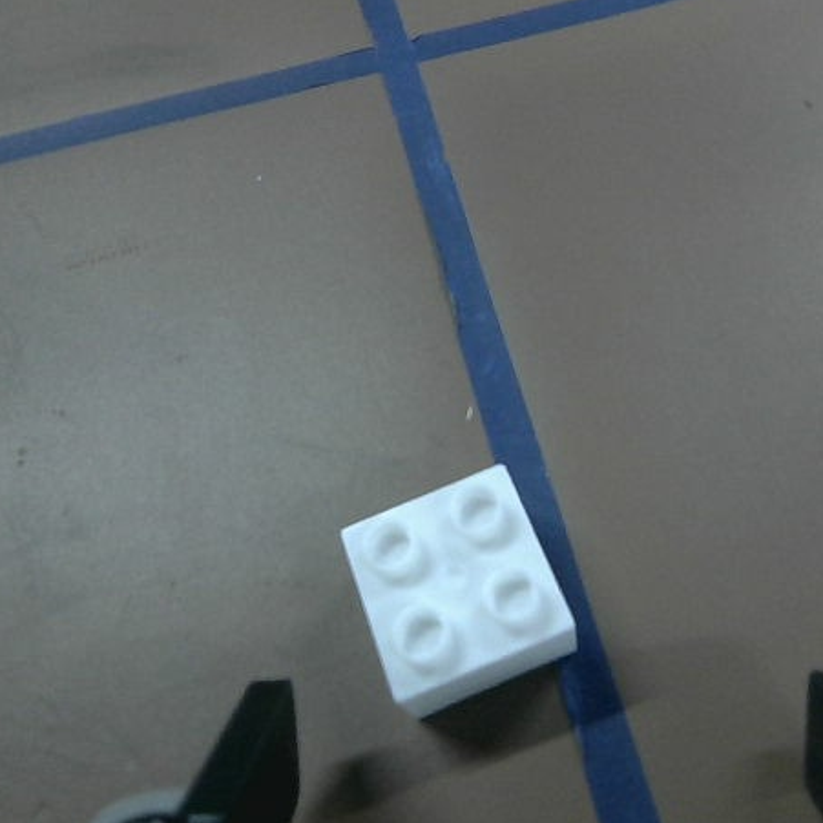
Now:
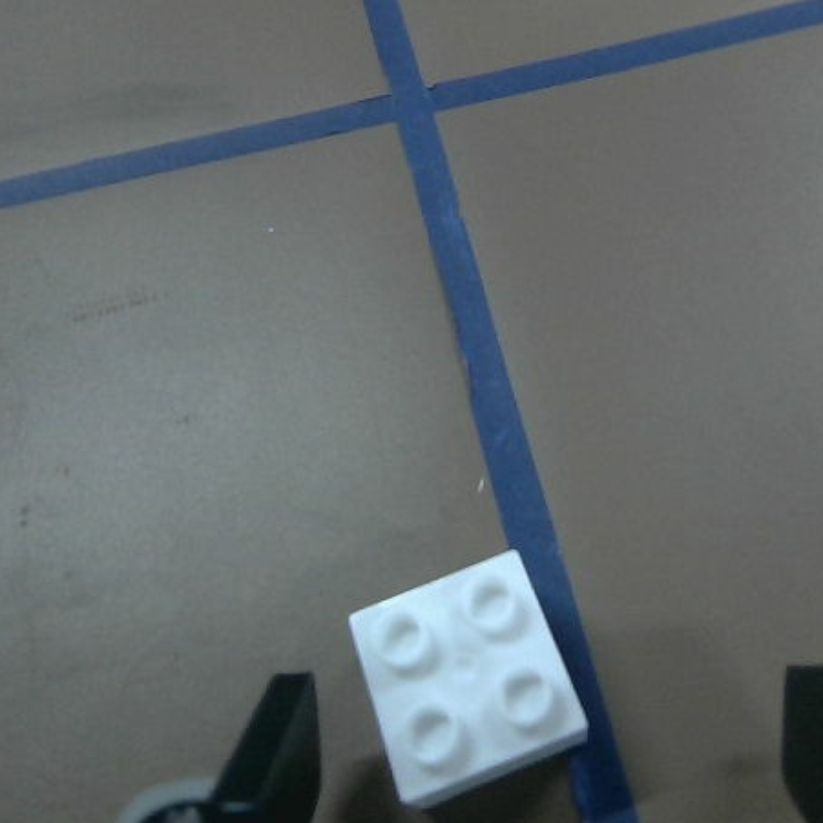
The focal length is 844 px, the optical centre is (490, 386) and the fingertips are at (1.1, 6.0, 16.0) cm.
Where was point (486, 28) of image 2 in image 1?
out of view
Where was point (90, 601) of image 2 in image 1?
[88, 534]
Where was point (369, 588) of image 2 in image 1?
[361, 511]
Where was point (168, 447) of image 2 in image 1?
[162, 387]
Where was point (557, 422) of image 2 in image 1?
[543, 352]
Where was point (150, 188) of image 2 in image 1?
[139, 142]
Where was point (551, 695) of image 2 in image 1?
[539, 597]
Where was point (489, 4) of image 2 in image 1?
out of view
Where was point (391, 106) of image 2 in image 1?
[375, 58]
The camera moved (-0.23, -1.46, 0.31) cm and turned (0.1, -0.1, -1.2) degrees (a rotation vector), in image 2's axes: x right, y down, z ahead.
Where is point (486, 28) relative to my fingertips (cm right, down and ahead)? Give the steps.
In image 1: out of view, so can't triangulate
Estimated depth ≈ 24.0 cm
Right of the camera = (x - centre x) · depth / focal length = (486 - 490) · 24.0 / 844 = -0.1 cm
Down from the camera = (y - centre y) · depth / focal length = (28 - 386) · 24.0 / 844 = -10.2 cm
Offset = (right, down, depth) - fingertips = (-0.1, -10.2, 24.0) - (1.1, 6.0, 16.0) = (-1.2, -16.2, 8.0) cm
Would the fingertips close on that exact spot? no
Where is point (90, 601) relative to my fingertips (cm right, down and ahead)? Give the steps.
In image 1: (88, 534)
Lens distortion: small
Without the rotation = (88, 534) rotated by (-0.1, 0.1, 1.2) degrees = (87, 527)
Shift in y = 527 - 601 = -74 px
Pixels from centre = 527 - 386 = 141 px
Depth = (focal length · move down - pixels from centre · move ahead) / shift = (844 · (-1.46) - 141 · 0.31) / (-74) = (-1232.24 - 43.71) / (-74) = -1275.95 / (-74) = 17.2 cm
Right of the camera = (x - centre x) · depth / focal length = (90 - 490) · 17.2 / 844 = -8.2 cm
Down from the camera = (y - centre y) · depth / focal length = (601 - 386) · 17.2 / 844 = 4.4 cm
Offset = (right, down, depth) - fingertips = (-8.2, 4.4, 17.2) - (1.1, 6.0, 16.0) = (-9.3, -1.6, 1.2) cm
Would the fingertips close on that exact spot? no
